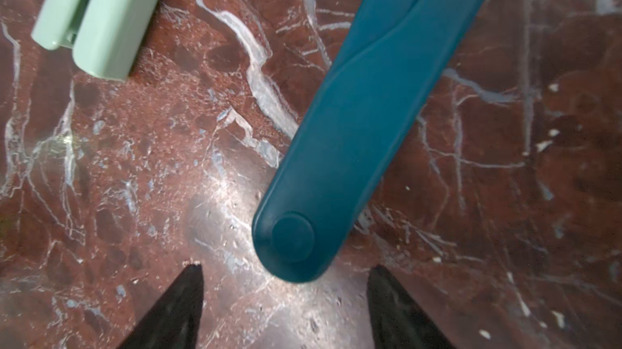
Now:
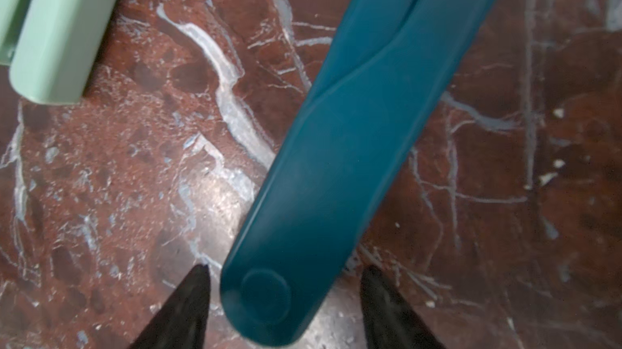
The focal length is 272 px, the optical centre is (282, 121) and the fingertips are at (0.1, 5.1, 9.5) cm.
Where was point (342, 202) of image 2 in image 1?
[358, 157]
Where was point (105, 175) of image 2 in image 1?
[146, 145]
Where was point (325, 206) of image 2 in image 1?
[344, 161]
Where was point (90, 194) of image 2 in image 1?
[132, 161]
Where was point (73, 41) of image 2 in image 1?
[126, 25]
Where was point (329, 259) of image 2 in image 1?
[347, 205]
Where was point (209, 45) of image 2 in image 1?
[242, 30]
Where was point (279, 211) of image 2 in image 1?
[304, 166]
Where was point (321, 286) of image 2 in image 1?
[340, 228]
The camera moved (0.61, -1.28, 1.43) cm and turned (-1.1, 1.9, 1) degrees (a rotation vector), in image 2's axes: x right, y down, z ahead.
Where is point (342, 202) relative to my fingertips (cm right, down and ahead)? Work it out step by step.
Match in image 1: (358, 157)
Lens distortion: small
With the camera's turn undone = (358, 157) rotated by (1.1, -1.9, -1) degrees = (349, 150)
Parallax in y = 150 - 202 = -52 px
Pixels from centre = 150 - 121 = 29 px
Depth = (focal length × move down - pixels from centre × move ahead) / parallax = (272 × (-1.28) - 29 × 1.43) / (-52) = (-348.16 - 41.47) / (-52) = -389.63 / (-52) = 7.5 cm
Right of the camera = (x - centre x) × depth / focal length = (342 - 282) × 7.5 / 272 = 1.7 cm
Down from the camera = (y - centre y) × depth / focal length = (202 - 121) × 7.5 / 272 = 2.2 cm
From the fingertips = (right, down, depth) - fingertips = (1.7, 2.2, 7.5) - (0.1, 5.1, 9.5) = (1.6, -2.9, -2.0) cm
Would closing now pinch that exact spot? no
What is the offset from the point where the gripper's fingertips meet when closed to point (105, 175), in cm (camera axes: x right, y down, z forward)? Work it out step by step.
Match in image 1: (146, 145)
Lens distortion: small
With the camera's turn undone = (146, 145) rotated by (1.1, -1.9, -1) degrees = (135, 143)
Parallax in y = 143 - 175 = -32 px
Pixels from centre = 143 - 121 = 22 px
Depth = (focal length × move down - pixels from centre × move ahead) / parallax = (272 × (-1.28) - 22 × 1.43) / (-32) = (-348.16 - 31.46) / (-32) = -379.62 / (-32) = 11.9 cm
Right of the camera ≈ -7.7 cm
Down from the camera ≈ 2.2 cm
From the fingertips = (right, down, depth) - fingertips = (-7.7, 2.2, 11.9) - (0.1, 5.1, 9.5) = (-7.8, -2.9, 2.4) cm
Would closing now pinch that exact spot? no
